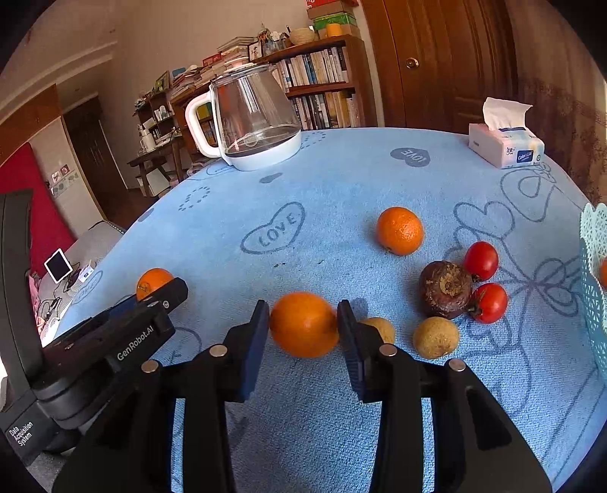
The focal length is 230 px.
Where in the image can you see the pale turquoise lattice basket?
(592, 266)

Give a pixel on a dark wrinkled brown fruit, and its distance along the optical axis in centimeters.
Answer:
(446, 290), 12.4 centimeters

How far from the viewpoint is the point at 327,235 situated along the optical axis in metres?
0.217

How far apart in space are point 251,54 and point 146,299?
1522 mm

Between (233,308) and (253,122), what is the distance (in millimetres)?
316

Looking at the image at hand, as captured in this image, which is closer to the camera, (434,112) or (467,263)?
(467,263)

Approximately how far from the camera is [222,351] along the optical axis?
0.250 ft

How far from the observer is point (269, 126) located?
35.6 cm

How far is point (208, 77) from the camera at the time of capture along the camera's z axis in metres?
1.209

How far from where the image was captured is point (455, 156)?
281mm

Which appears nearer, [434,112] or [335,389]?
[335,389]

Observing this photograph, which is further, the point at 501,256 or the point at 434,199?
the point at 434,199

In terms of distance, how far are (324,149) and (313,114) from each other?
1.003 metres

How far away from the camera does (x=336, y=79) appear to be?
97.1 cm

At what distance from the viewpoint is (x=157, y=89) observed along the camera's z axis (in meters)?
1.687

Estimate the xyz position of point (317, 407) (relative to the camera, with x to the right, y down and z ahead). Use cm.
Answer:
(0.9, 9.0, 11.0)

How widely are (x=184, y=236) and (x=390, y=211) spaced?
0.791ft

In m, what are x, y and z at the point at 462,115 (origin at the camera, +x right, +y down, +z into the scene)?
(0.856, -0.713, 0.868)

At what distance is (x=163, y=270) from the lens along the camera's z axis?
0.167m
